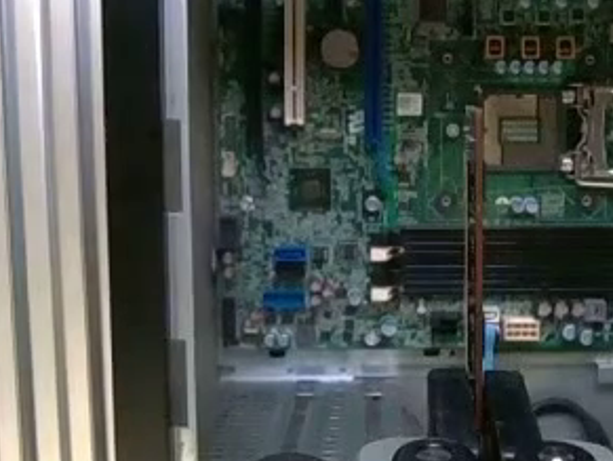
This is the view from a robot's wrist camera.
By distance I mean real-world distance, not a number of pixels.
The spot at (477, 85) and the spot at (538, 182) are 0.061 m apart.
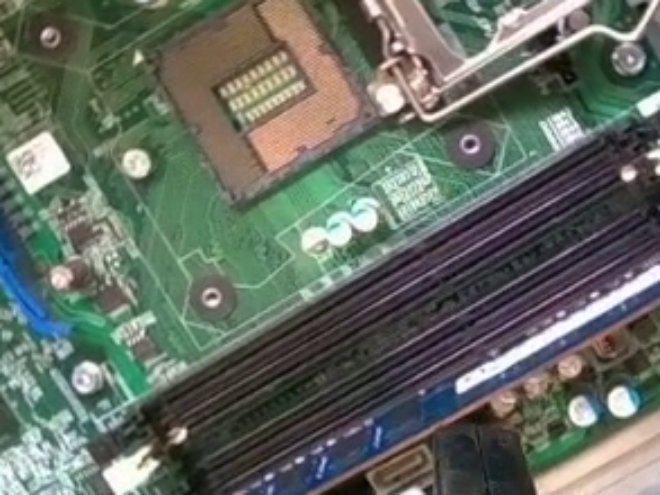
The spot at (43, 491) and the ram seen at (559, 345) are 0.142 m apart.
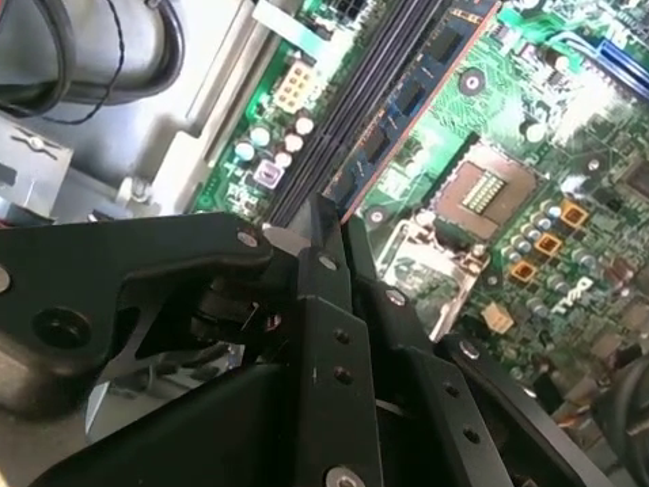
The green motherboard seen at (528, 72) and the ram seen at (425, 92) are 0.108 m apart.
